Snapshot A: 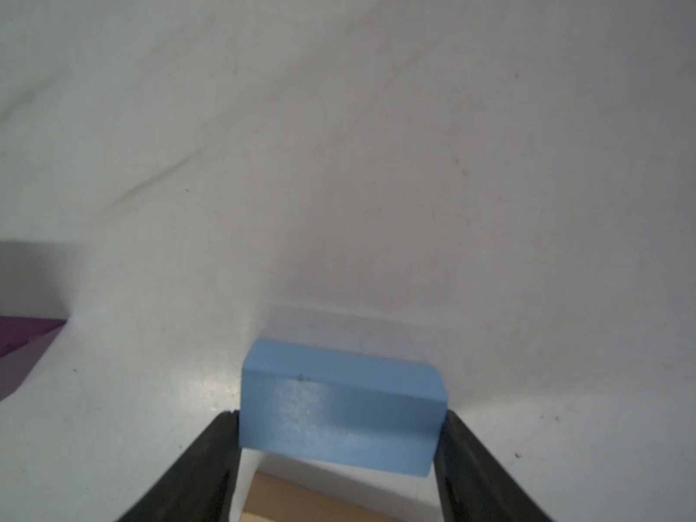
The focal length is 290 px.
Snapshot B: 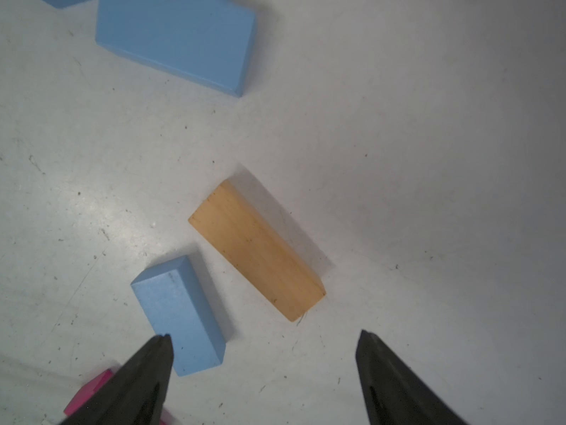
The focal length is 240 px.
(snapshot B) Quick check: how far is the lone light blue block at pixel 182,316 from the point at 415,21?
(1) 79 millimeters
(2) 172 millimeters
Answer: (2) 172 millimeters
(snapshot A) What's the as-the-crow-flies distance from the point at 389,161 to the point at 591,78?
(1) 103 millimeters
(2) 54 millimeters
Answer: (2) 54 millimeters
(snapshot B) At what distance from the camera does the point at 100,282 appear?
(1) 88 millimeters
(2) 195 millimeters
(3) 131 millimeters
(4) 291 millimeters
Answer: (3) 131 millimeters
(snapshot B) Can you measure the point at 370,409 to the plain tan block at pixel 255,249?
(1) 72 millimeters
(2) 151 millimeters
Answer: (1) 72 millimeters
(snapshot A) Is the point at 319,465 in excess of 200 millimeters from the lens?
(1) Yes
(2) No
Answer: (2) No
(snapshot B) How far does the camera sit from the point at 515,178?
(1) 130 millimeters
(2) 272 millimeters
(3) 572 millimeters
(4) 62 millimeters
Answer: (1) 130 millimeters
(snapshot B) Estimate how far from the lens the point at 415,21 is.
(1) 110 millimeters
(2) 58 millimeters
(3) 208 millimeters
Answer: (1) 110 millimeters
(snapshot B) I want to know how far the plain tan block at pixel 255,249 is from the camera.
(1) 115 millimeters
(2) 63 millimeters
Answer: (1) 115 millimeters
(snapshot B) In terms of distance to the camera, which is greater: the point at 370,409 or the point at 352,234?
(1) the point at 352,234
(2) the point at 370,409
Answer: (1) the point at 352,234
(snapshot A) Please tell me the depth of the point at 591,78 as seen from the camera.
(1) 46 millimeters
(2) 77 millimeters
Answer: (2) 77 millimeters
